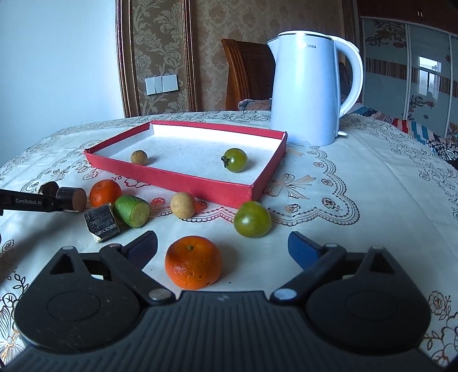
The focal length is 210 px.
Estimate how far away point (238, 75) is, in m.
1.17
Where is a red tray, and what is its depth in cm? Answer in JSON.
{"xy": [200, 186], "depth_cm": 23.8}
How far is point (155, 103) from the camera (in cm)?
102.6
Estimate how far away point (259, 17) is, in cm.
120.9
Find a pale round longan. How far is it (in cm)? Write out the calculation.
Pixel: (183, 205)
Endpoints: (181, 219), (183, 192)
Apparent size = √((183 - 181)² + (219 - 192)²) = 27 px
Real size ≈ 2.8 cm
Distance = focal length × real size / apparent size = 210 × 2.8 / 27 = 21.8 cm
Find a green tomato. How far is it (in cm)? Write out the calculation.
Pixel: (252, 219)
Endpoints: (238, 209), (267, 233)
Apparent size = √((267 - 238)² + (233 - 209)²) = 38 px
Real size ≈ 3.5 cm
Distance = focal length × real size / apparent size = 210 × 3.5 / 38 = 19.3 cm
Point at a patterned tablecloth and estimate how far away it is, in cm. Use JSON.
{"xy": [372, 160], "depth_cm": 32.6}
